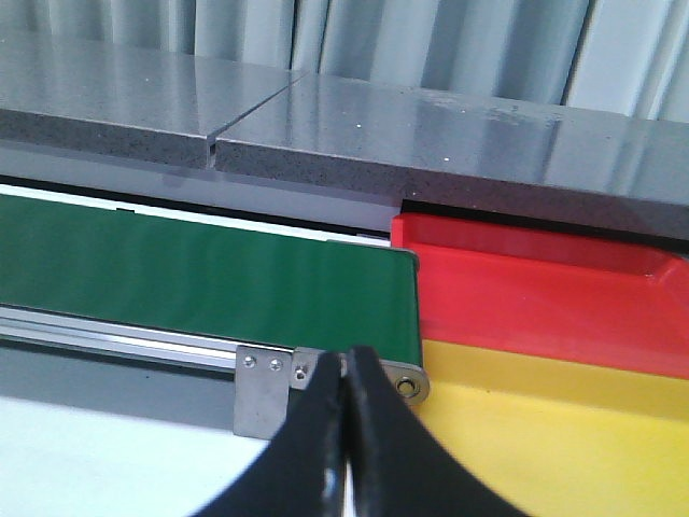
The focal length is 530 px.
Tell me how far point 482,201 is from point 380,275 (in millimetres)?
230

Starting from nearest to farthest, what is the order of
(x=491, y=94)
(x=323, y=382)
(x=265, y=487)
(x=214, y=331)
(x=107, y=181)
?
(x=265, y=487)
(x=323, y=382)
(x=214, y=331)
(x=107, y=181)
(x=491, y=94)

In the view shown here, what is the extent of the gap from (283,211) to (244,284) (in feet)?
0.897

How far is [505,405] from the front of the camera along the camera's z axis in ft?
1.266

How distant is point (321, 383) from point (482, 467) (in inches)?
10.87

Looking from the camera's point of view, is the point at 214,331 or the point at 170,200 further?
the point at 170,200

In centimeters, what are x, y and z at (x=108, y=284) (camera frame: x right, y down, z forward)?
(-15.1, 2.5, 34.6)

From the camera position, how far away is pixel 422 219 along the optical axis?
1.984ft

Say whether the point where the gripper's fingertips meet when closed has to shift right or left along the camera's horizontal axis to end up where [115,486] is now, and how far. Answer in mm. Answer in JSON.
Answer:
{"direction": "left", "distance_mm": 126}

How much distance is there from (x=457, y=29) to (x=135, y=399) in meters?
1.030

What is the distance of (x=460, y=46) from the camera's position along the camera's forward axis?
114.1 cm

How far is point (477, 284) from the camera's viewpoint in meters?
0.547

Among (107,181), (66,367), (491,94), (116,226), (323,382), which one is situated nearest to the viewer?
(323,382)

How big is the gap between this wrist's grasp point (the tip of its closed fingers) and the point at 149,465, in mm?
241

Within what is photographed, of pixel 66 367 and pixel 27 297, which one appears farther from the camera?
pixel 66 367

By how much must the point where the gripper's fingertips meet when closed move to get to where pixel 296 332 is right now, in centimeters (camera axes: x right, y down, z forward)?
(-3.0, 2.1, 20.6)

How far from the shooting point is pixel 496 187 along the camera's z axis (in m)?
0.573

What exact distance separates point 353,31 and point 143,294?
970 millimetres

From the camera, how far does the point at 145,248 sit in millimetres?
398

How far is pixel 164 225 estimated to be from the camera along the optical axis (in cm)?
43.6

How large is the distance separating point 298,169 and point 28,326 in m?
0.335

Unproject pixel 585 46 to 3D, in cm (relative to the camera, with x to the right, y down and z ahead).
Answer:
(48.9, -39.8, 107.1)

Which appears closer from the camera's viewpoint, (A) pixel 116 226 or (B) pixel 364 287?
(B) pixel 364 287

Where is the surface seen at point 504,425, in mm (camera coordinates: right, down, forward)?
(112, 124, 367)

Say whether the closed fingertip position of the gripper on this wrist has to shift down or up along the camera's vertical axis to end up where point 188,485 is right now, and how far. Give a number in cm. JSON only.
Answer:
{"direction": "down", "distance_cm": 10.2}

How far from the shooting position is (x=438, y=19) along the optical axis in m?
1.128

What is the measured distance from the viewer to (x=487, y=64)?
113.8 cm
